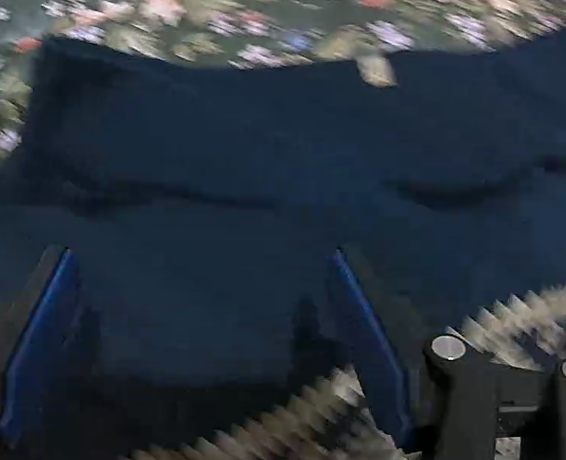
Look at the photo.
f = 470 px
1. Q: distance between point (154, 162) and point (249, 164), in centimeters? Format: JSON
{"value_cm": 4.5}
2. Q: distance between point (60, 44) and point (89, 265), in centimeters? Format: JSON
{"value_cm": 9.6}
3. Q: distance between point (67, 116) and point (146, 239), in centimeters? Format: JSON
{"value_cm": 6.5}
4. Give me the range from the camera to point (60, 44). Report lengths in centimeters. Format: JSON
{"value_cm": 16.9}
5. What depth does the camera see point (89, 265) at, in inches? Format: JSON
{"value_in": 7.5}
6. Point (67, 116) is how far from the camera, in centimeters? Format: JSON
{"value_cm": 18.3}
